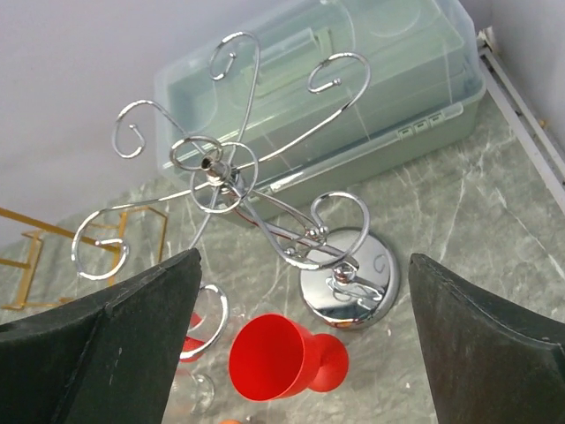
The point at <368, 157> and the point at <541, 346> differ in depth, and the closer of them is the point at <541, 346>.
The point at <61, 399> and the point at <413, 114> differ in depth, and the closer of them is the point at <61, 399>.
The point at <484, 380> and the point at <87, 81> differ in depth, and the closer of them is the point at <484, 380>.
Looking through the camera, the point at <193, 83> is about five hundred twenty-nine millimetres away.
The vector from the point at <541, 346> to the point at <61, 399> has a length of eighty-four millimetres.
